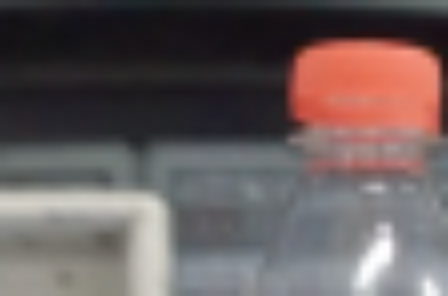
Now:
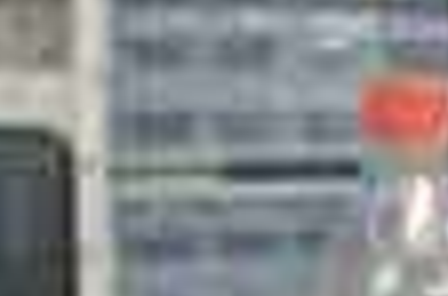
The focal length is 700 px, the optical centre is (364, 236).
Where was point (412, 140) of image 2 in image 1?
out of view
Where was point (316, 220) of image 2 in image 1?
out of view
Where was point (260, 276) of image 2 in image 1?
out of view
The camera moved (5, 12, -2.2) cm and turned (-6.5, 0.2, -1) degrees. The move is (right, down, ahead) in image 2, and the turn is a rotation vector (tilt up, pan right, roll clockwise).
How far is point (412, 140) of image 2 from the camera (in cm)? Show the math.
Same point in image 1: out of view, so can't triangulate
Depth by eye ≈ 18.3 cm
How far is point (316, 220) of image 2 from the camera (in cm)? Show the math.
Same point in image 1: out of view, so can't triangulate
Depth by eye ≈ 50.2 cm
